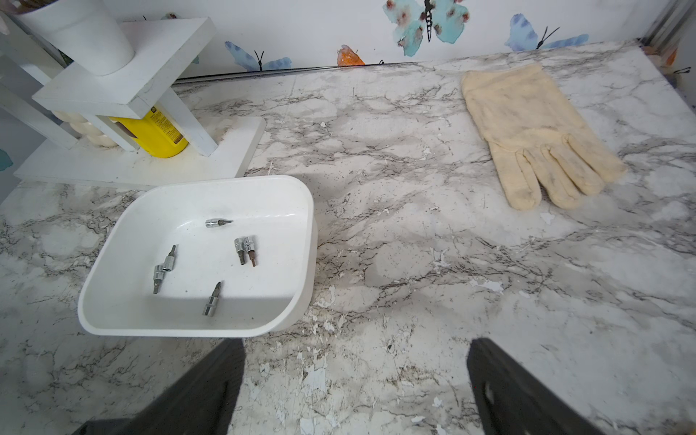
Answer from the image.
the yellow container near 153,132 forward offset from fingertips along the gripper's pointing direction ... 0.305 metres
the cream glove relative to gripper ... Right by 0.251 metres, up by 0.022 metres, forward by 0.261 metres
fingertips → the white stepped stand near 121,94 ... 0.309 metres
TCP delta to the white pot near 76,24 ... Left by 0.251 metres, up by 0.134 metres, forward by 0.206 metres
the yellow container height off gripper centerline, wrist view ... Up by 0.031 metres
side offset from the fingertips to the yellow container ... Left by 0.290 metres
